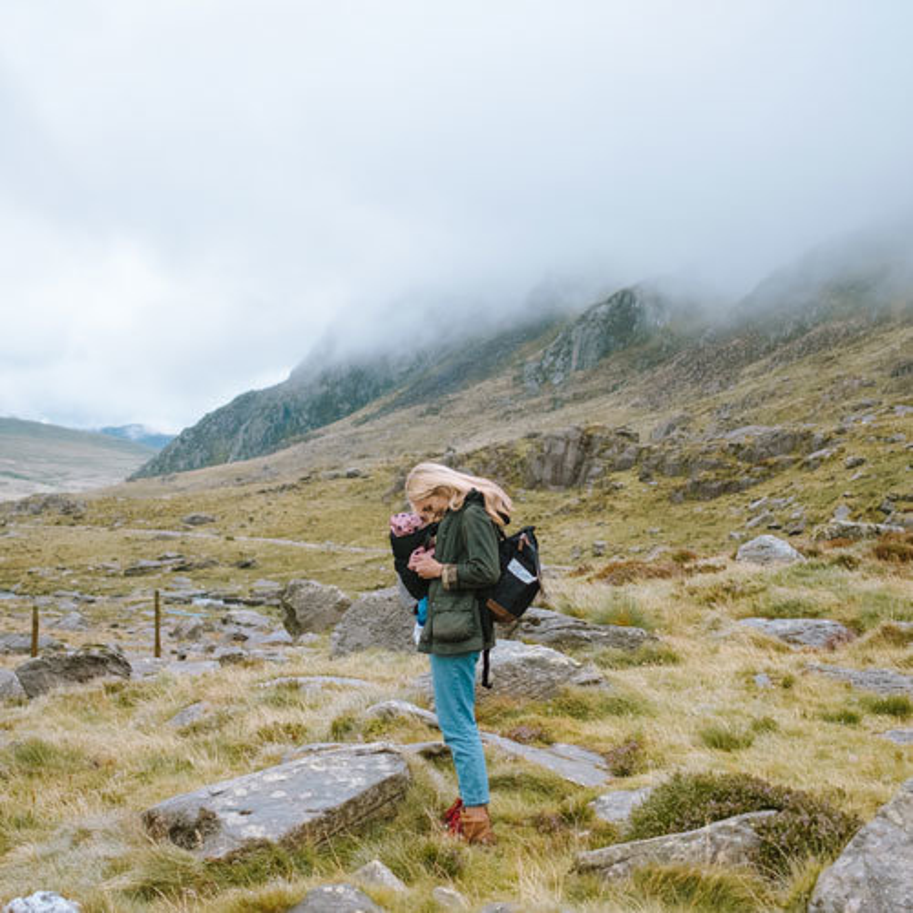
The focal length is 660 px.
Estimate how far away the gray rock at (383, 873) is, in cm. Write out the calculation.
Endpoints: (367, 862), (401, 892)
True size ≈ 32.9 cm
Apparent size = √((401 - 367)² + (892 - 862)²) = 45 px
Distance from the camera = focal length × true size / apparent size = 660 × 32.9 / 45 = 482.5 cm
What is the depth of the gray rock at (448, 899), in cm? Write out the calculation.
Endpoints: (432, 892), (468, 904)
True size ≈ 25.4 cm
Apparent size = √((468 - 432)² + (904 - 892)²) = 38 px
Distance from the camera = focal length × true size / apparent size = 660 × 25.4 / 38 = 441.2 cm
